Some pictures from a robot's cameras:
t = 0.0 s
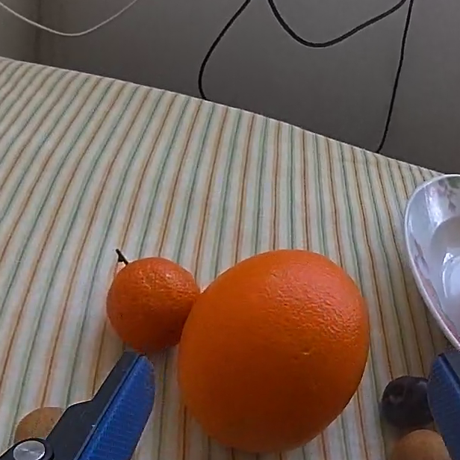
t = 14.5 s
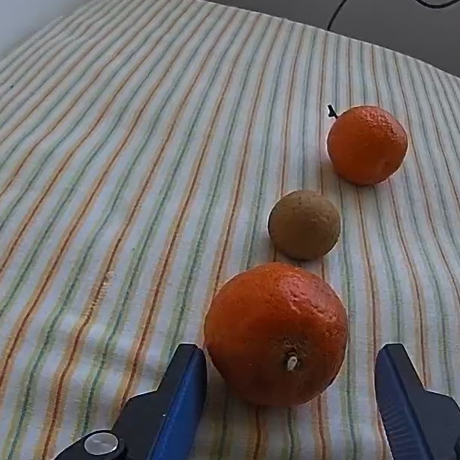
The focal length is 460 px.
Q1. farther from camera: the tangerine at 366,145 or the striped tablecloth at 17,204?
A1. The tangerine

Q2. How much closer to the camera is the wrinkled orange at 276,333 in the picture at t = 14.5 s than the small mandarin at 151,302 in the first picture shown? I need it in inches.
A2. 2.0 inches

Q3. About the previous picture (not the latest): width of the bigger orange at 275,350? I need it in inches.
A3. 2.4 inches

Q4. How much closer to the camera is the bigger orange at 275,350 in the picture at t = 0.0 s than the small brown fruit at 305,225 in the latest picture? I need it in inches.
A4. 1.0 inches

